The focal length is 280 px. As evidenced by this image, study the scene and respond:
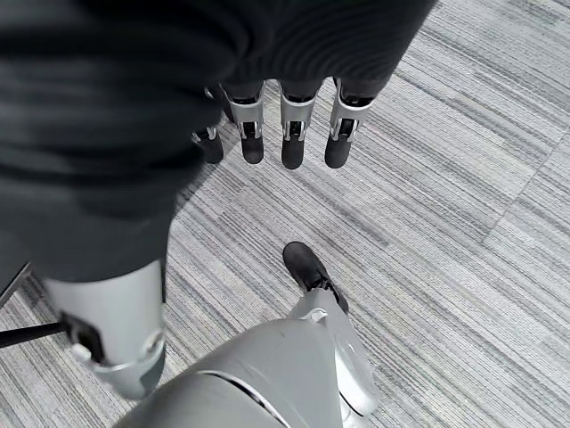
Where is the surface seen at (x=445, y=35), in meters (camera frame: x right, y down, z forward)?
(0.388, -0.427, 0.623)

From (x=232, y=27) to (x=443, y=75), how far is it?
2.378ft

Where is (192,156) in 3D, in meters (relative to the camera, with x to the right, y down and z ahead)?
(-0.020, -0.018, 0.071)

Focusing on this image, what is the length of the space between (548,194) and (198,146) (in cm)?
72.1

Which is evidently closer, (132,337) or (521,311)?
(132,337)

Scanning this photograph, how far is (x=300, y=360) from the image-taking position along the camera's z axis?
0.15 metres

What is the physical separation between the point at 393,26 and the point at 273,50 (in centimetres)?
3.2

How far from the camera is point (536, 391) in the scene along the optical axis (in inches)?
19.27

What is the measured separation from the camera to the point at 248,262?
2.010ft

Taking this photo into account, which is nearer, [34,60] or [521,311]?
[34,60]

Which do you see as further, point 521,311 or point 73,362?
point 73,362

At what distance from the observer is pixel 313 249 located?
593 mm

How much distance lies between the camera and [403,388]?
525 mm

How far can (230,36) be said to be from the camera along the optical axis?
6.3 centimetres

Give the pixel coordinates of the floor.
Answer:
[464, 178]

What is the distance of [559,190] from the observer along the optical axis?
53.3 centimetres

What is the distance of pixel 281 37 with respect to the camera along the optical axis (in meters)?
0.07
